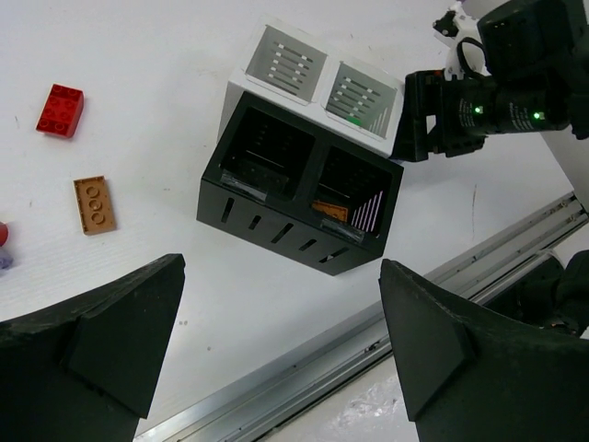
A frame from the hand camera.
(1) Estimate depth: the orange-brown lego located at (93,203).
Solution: 40.3 cm.
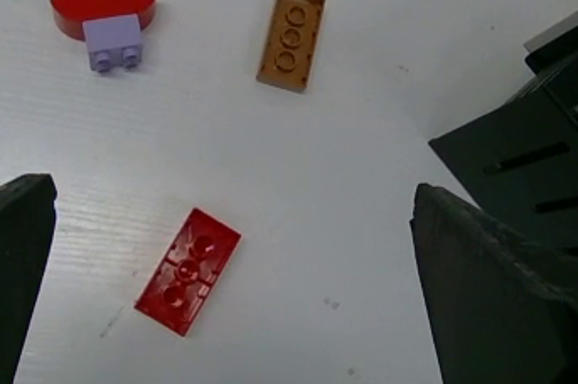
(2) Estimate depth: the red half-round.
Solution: 38.2 cm.
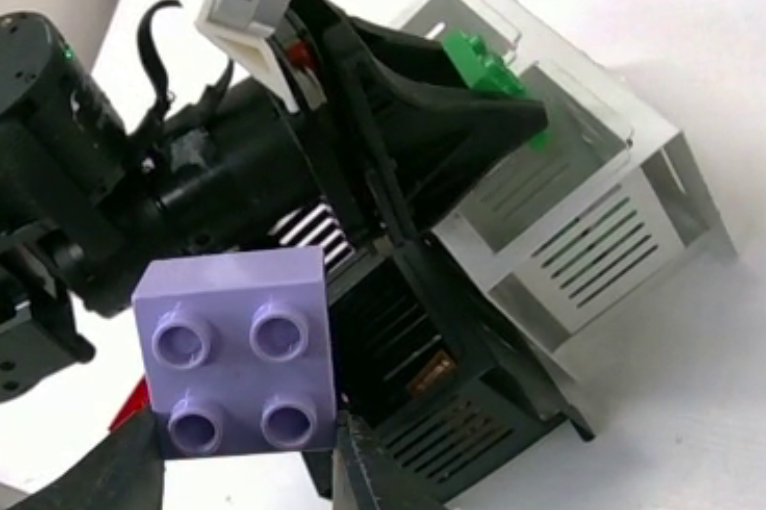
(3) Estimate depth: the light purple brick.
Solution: 13.6 cm.
